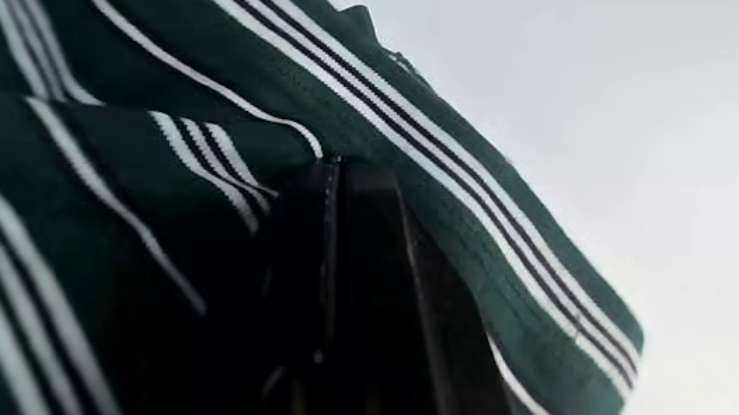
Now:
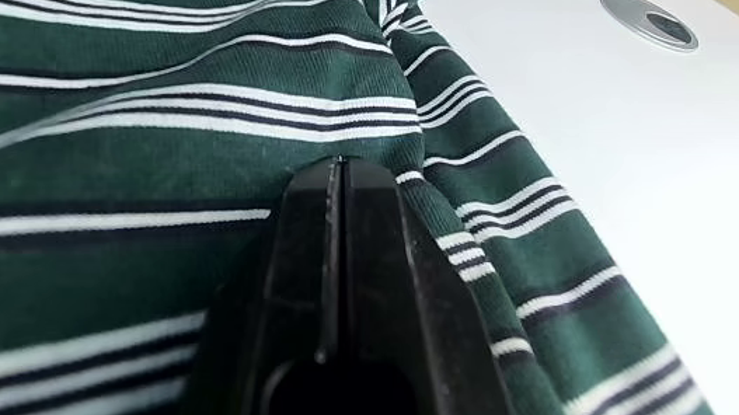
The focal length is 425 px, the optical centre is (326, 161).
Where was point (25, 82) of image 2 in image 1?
out of view
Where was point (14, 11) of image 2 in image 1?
out of view
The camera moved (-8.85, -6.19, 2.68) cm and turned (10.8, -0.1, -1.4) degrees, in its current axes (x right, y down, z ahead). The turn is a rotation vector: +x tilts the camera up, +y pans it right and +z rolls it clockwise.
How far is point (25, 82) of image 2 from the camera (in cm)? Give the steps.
In image 1: out of view, so can't triangulate
Depth: about 10.3 cm
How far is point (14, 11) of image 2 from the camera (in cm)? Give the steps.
In image 1: out of view, so can't triangulate
Depth: about 10.7 cm
